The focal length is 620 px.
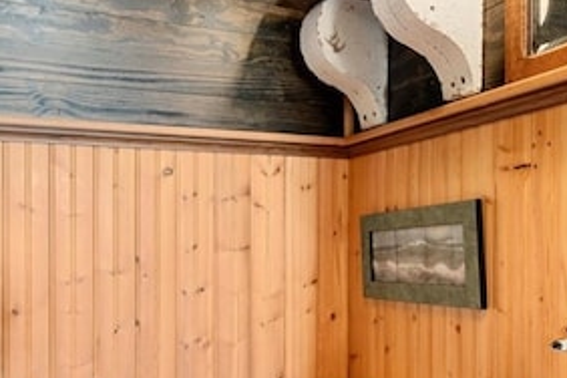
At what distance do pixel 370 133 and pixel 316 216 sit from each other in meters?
0.28

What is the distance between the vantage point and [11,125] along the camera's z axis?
58.6 inches

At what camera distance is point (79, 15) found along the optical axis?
160 centimetres

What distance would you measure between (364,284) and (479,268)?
47 cm

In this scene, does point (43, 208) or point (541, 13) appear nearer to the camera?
point (541, 13)

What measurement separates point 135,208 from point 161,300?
0.81 feet

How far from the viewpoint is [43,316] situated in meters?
1.48

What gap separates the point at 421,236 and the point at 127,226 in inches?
28.8

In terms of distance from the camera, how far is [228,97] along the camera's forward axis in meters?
1.71

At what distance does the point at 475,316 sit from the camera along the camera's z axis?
126 cm

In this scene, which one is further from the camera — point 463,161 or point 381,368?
point 381,368

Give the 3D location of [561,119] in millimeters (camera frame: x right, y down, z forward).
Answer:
(489, -118, 1097)

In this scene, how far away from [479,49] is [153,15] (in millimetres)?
839

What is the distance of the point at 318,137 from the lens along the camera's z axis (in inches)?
69.4

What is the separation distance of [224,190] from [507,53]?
0.78m

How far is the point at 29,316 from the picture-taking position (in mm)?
1472

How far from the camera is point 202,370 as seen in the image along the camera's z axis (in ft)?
5.25

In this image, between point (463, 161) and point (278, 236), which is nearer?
point (463, 161)

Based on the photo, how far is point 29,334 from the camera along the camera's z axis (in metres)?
1.47

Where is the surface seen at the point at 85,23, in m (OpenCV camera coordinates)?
(-0.50, -0.41, 1.60)

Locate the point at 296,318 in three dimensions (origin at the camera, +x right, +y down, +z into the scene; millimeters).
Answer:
(37, 368, 1706)
